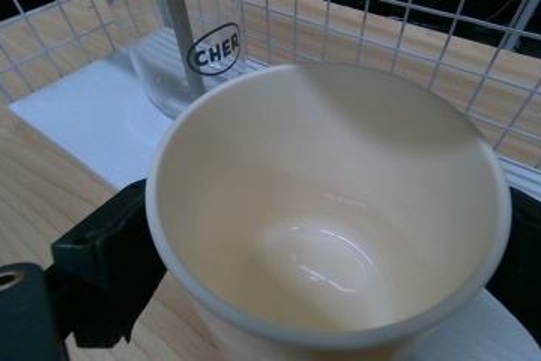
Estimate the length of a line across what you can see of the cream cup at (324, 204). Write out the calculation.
Real span ≈ 7.8 cm
Edge pixels: (154, 162), (504, 250)
Span in pixels = √((504 - 154)² + (250 - 162)²) = 361 px
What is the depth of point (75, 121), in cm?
22.8
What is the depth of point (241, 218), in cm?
12.6
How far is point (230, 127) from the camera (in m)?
0.101
